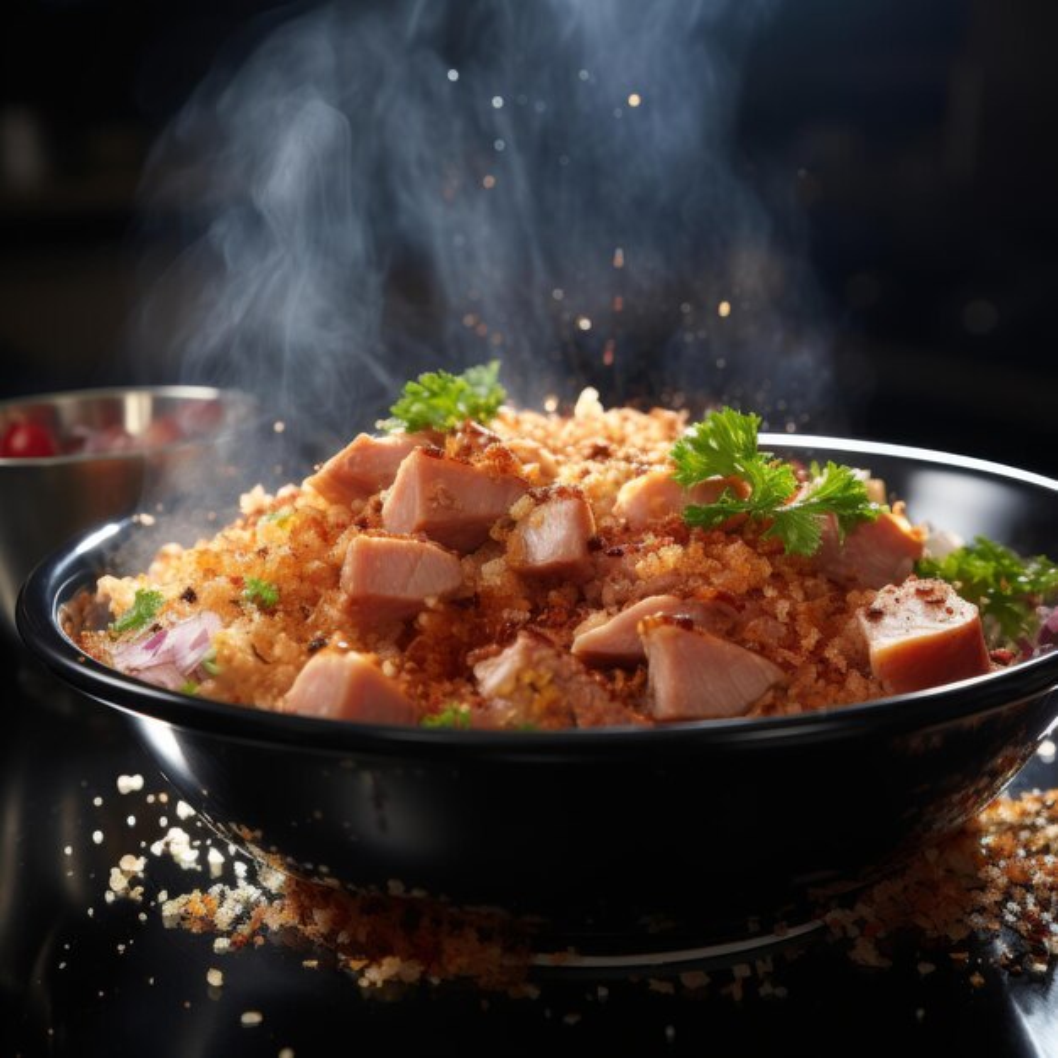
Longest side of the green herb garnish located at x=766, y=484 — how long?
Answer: 4.0 cm.
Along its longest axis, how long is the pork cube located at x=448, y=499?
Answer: 2.5 cm.
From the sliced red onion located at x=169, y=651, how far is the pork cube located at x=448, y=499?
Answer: 5.8 cm.
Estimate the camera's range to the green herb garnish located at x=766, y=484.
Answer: 39.7 cm.
